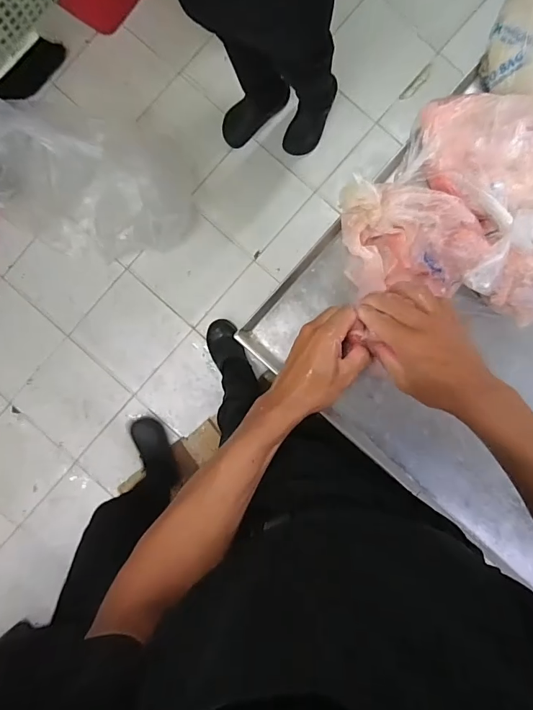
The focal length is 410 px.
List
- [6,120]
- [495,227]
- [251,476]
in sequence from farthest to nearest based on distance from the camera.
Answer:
[6,120]
[495,227]
[251,476]

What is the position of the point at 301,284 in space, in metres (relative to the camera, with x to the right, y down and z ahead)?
(0.045, -0.090, 0.528)

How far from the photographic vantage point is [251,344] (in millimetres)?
530

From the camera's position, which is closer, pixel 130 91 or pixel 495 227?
pixel 495 227

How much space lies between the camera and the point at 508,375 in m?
0.545

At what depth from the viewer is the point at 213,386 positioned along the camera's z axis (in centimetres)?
136.9

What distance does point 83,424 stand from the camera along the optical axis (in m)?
1.412

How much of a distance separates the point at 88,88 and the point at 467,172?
1478mm

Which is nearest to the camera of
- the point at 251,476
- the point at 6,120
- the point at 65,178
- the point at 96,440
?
the point at 251,476

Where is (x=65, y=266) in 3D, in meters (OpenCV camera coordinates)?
(-0.644, -0.282, 1.321)

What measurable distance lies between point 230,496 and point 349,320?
0.207 metres

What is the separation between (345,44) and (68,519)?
1.800 m

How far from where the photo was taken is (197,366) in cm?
137.9

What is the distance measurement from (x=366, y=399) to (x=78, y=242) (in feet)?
3.872

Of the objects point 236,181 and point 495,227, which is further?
point 236,181

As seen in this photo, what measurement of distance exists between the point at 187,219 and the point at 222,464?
1.097 m

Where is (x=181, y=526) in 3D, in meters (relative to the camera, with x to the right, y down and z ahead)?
(-0.078, 0.157, 0.379)

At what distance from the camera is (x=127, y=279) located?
1.346 m

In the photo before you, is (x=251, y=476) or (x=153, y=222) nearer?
(x=251, y=476)

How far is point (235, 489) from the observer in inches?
15.45

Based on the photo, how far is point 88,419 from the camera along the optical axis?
4.632 ft

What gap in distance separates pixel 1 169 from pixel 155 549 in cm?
117.2

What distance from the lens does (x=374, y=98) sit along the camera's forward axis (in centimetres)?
133.8
